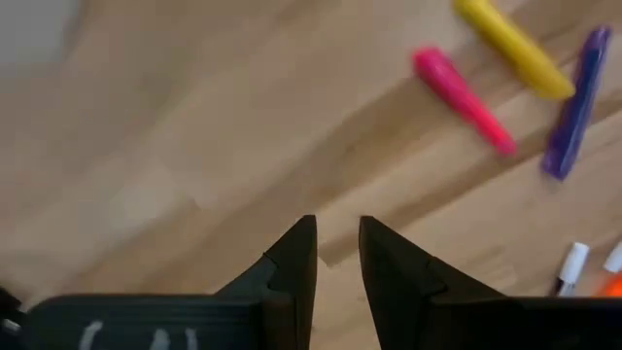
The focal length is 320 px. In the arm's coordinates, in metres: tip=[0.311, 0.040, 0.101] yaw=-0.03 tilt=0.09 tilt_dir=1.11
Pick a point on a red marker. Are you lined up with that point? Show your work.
Red marker: pixel (434, 68)
Spot straight below the gripper: (323, 166)
Error right in the image ≈ 0.061 m
Error up in the image ≈ 0.060 m
Image right, in the arm's axes = (cos(yaw), sin(yaw)) = (cos(-0.03), sin(-0.03)) = (1.000, -0.030)
Image up, in the arm's axes = (-sin(yaw), cos(yaw)) = (0.030, 1.000)
Move = error right · image right + error up · image up = 0.061 · (1.000, -0.030) + 0.060 · (0.030, 1.000) = (0.063, 0.058) m
Goal = tip + move = (0.311, 0.040) + (0.063, 0.058) = (0.374, 0.098) m
Distance to move = √(0.063² + 0.058²) = 0.086 m
Lined up (within 0.02 m)? 0.086 ≥ 0.02, so no
